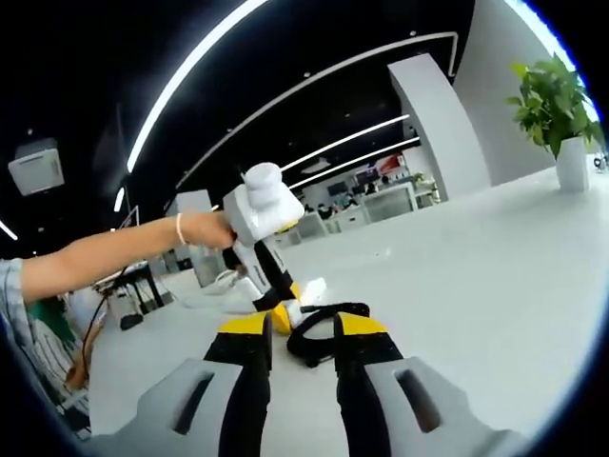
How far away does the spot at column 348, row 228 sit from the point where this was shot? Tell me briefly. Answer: 245 cm.
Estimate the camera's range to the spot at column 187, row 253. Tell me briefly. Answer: 440 cm, roughly.
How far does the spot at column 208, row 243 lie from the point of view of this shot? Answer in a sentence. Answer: It's about 21 cm away.
